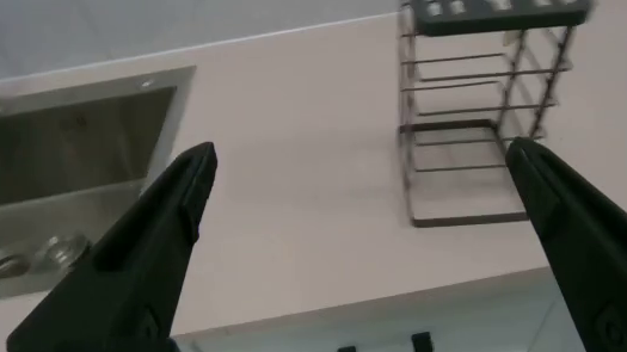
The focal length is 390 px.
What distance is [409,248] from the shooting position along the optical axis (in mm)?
354

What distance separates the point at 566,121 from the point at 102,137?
0.70 metres

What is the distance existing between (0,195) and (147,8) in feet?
1.40

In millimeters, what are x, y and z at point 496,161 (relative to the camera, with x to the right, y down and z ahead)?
(201, -16, 417)

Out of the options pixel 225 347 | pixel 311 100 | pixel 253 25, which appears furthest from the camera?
pixel 253 25

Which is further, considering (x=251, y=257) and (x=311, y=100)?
(x=311, y=100)

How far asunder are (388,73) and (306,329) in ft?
1.29

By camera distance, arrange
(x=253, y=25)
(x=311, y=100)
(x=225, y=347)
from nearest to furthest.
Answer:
(x=225, y=347)
(x=311, y=100)
(x=253, y=25)

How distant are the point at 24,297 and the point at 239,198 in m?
0.22

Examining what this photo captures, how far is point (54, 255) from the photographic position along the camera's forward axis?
621 mm

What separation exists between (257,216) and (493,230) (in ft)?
0.76

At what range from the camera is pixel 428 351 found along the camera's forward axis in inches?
16.32

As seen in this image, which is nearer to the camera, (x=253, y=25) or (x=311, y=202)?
(x=311, y=202)

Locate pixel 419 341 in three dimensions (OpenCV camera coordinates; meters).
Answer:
(0.115, 0.179, 0.413)

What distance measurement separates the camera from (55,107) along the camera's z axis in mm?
655

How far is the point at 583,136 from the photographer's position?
0.43 m

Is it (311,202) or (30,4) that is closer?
(311,202)

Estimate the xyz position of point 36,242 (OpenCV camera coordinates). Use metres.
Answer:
(-0.455, 0.110, 0.669)

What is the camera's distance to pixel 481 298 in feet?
1.22

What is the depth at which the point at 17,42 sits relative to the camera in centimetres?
72.8

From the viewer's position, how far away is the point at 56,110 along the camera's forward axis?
65.7 cm

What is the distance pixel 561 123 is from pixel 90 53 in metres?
0.79

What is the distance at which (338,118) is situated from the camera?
0.52 metres
